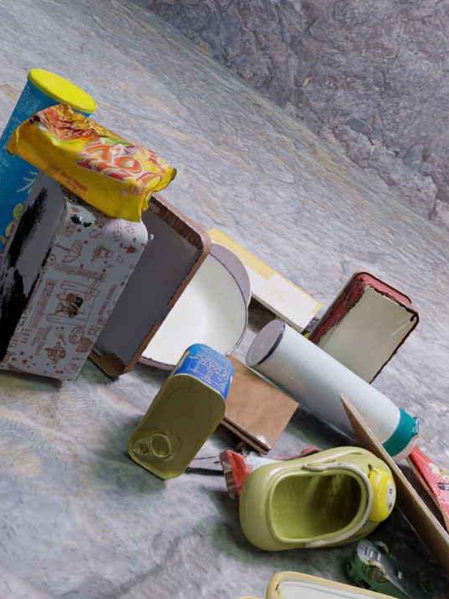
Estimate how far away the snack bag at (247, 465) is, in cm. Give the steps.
Edge pixels: (232, 498), (290, 456)
Physical size parallel to the image plane ~ 6.8 cm
Size in the image = sqrt((290 - 232)**2 + (498 - 456)**2) = 72 px
Focal length ~ 760 px
Depth = focal length * physical size / size in the image = 760 * 6.8 / 72 = 71.8 cm
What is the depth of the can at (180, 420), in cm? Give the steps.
Edge pixels: (224, 355), (148, 471)
Physical size parallel to the image plane ~ 12.6 cm
Size in the image = sqrt((224 - 148)**2 + (471 - 355)**2) = 139 px
Depth = focal length * physical size / size in the image = 760 * 12.6 / 139 = 68.9 cm
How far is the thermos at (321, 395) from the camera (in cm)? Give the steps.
Edge pixels: (256, 335), (412, 449)
Physical size parallel to the image plane ~ 22.8 cm
Size in the image = sqrt((412 - 256)**2 + (449 - 335)**2) = 193 px
Depth = focal length * physical size / size in the image = 760 * 22.8 / 193 = 89.8 cm
